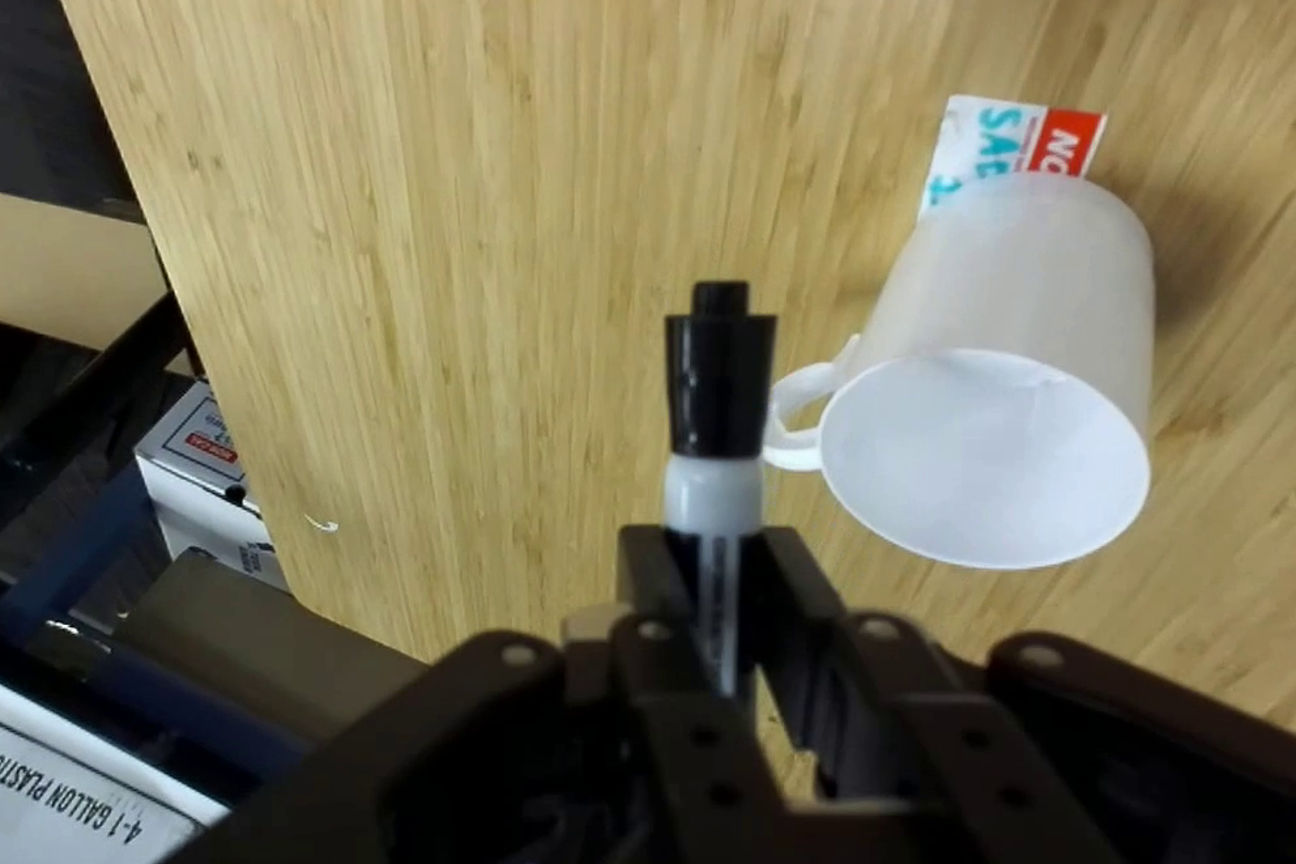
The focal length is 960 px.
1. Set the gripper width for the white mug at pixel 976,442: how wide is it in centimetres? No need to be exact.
10 centimeters.
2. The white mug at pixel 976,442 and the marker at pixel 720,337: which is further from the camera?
The white mug.
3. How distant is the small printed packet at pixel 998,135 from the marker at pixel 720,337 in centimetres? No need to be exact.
15 centimeters.
